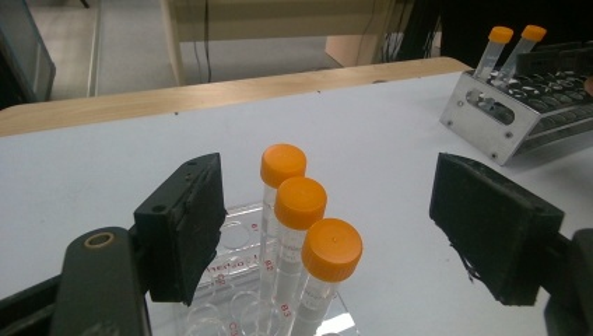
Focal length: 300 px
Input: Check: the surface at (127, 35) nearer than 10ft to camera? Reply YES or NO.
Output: YES
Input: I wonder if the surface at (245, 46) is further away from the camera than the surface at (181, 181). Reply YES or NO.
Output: YES
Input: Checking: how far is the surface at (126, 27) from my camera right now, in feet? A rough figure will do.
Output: ~8ft
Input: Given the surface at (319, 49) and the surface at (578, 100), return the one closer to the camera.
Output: The surface at (578, 100)
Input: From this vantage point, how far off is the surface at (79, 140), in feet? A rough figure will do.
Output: ~1ft
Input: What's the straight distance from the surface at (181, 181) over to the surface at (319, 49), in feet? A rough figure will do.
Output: ~8ft
